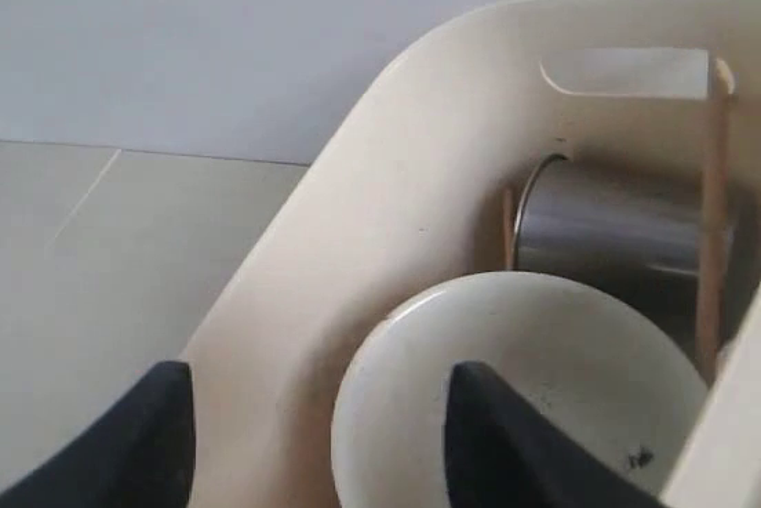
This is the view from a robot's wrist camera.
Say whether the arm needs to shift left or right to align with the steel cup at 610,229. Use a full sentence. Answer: Aligning the TCP with the steel cup at 610,229 requires a shift to the right.
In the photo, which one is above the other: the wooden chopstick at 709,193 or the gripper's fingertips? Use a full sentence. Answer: The wooden chopstick at 709,193 appears above the gripper's fingertips in the photo.
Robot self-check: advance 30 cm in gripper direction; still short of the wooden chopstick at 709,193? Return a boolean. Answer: False
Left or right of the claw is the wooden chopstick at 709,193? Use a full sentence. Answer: Measured against the claw, the wooden chopstick at 709,193 lies right.
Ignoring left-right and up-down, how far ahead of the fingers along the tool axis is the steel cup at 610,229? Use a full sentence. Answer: Projected onto the approach axis, the distance from the fingertips to the steel cup at 610,229 comes to 16 cm.
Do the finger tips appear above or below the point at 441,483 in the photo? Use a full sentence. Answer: The finger tips appear above the point at 441,483 in the photo.
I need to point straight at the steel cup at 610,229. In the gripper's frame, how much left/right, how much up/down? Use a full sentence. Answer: The sideways and vertical offset from the gripper's axis to the steel cup at 610,229 is 12 cm right and 3 cm down.
